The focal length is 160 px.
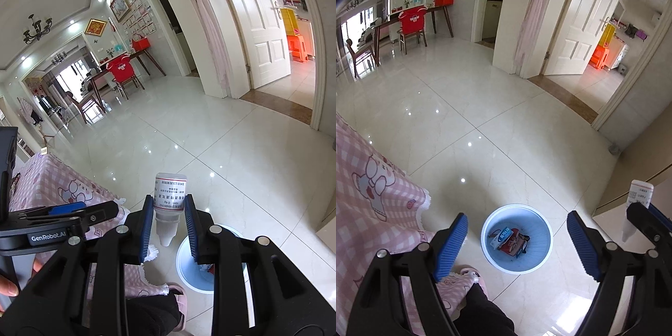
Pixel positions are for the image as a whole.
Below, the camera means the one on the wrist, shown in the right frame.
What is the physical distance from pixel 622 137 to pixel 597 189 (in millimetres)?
540

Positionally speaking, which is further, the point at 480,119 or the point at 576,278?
the point at 480,119

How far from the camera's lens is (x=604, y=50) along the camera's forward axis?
5.768 ft

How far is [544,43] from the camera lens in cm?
109.2

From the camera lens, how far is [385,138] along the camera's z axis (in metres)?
0.880

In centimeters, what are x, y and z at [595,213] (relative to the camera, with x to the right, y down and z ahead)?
(51.3, 25.7, 77.3)

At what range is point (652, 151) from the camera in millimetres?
531

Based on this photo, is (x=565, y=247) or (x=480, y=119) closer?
(x=565, y=247)

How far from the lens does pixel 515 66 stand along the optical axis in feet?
4.331

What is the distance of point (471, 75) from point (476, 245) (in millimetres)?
1419

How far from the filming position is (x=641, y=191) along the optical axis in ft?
0.321

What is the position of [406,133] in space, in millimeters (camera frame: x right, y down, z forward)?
(-666, -238, 917)

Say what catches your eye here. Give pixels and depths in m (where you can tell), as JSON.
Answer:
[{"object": "pink checked cloth", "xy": [347, 201]}, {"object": "open white door", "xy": [577, 36]}, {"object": "blue bin", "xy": [549, 238], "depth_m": 0.495}, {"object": "blue-and-white carton", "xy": [503, 237], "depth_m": 0.637}, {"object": "glossy pale tiled floor", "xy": [489, 116], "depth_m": 1.063}]

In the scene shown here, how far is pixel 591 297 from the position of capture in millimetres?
557

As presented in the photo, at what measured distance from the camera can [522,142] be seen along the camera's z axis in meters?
0.988

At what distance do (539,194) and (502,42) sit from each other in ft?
4.604

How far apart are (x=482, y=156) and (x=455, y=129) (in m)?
0.272

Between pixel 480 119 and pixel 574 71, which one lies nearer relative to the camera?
pixel 480 119
